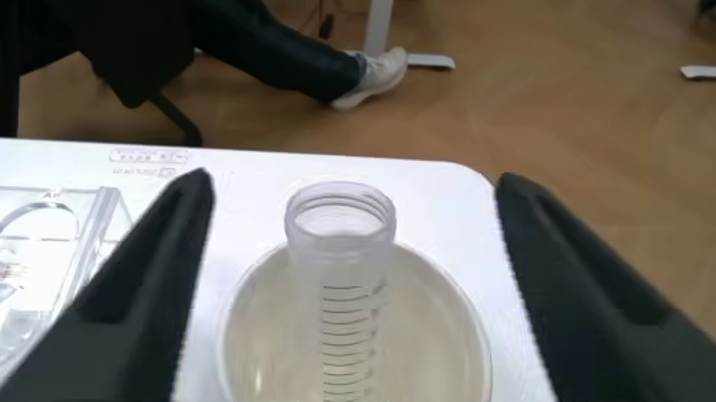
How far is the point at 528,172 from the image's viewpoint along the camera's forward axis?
1.37 meters

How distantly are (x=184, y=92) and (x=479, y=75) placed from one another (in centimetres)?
100.9

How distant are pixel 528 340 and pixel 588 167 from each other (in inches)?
52.72

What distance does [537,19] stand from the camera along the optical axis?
1969 mm

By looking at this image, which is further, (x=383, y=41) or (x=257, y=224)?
(x=383, y=41)

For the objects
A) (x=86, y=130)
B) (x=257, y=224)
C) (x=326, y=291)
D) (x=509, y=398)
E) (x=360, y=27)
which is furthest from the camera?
(x=360, y=27)

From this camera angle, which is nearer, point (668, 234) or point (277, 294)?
point (277, 294)

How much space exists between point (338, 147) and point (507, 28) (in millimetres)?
1010

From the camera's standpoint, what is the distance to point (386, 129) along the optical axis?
4.645 feet

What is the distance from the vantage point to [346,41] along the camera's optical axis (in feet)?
5.65

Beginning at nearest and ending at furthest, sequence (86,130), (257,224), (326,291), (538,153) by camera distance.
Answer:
(326,291) → (257,224) → (86,130) → (538,153)

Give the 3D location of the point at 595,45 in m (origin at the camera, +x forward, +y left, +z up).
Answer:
(1.883, -0.929, 0.611)

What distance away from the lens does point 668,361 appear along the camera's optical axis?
0.08 m

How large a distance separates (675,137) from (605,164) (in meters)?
0.32

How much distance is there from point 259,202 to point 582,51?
1.91 metres

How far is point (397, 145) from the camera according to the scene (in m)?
1.37

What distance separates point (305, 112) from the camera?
1416 millimetres

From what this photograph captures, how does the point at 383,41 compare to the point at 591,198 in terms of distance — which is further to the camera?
the point at 383,41

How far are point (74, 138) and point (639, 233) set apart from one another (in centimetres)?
157.3

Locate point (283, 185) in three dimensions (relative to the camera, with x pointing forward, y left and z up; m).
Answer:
(0.280, 0.046, 0.010)

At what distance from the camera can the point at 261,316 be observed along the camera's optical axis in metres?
0.14

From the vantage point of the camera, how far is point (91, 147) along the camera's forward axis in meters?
0.28

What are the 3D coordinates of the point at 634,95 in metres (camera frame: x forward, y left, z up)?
(1.690, -0.968, 0.372)
